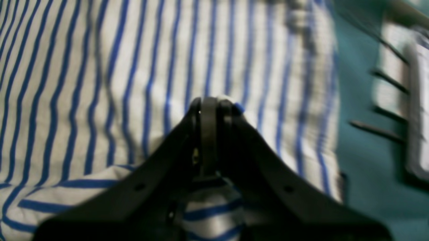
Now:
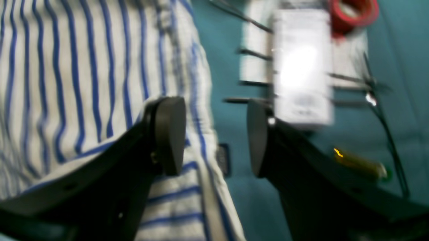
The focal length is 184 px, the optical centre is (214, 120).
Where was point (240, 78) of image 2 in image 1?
[372, 103]
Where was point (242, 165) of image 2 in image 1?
[359, 201]
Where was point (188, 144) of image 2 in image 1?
[302, 159]
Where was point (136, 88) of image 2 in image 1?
[255, 83]
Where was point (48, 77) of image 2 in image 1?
[162, 48]
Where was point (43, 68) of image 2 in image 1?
[158, 36]
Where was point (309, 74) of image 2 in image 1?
out of view
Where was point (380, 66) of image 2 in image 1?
out of view
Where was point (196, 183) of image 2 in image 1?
hidden
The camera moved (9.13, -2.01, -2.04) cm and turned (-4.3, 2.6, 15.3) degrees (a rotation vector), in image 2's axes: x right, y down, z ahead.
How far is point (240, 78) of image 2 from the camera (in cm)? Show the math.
In image 1: (372, 103)
Lens distortion: small
Corrected for the turn = (372, 103) rotated by (4.3, -2.6, -15.3) degrees = (349, 51)
Disparity in x = 349 - 240 = 109 px
Pixels from centre = 349 - 214 = 135 px
Depth = (focal length * move right - pixels from centre * move ahead) / disparity = (184 * 9.13 - 135 * (-2.04)) / 109 = (1679.92 - (-275.4)) / 109 = 1955.32 / 109 = 17.9 cm
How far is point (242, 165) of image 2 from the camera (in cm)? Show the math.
In image 1: (359, 201)
Lens distortion: small
Corrected for the turn = (359, 201) rotated by (4.3, -2.6, -15.3) degrees = (356, 145)
Disparity in x = 356 - 242 = 114 px
Pixels from centre = 356 - 214 = 142 px
Depth = (focal length * move right - pixels from centre * move ahead) / disparity = (184 * 9.13 - 142 * (-2.04)) / 114 = (1679.92 - (-289.68)) / 114 = 1969.6 / 114 = 17.3 cm
